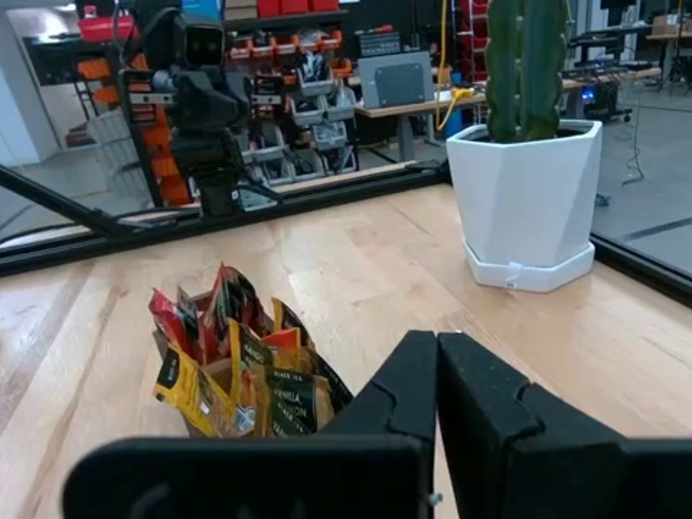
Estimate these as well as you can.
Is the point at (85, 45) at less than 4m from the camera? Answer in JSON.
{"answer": true}

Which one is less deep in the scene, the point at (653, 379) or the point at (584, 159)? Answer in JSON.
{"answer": "point at (653, 379)"}

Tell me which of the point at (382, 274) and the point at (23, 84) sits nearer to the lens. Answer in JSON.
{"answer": "point at (382, 274)"}

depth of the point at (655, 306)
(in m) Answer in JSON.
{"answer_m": 0.381}

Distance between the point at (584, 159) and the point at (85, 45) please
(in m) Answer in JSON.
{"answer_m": 2.763}

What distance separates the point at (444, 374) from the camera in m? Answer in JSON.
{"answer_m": 0.085}

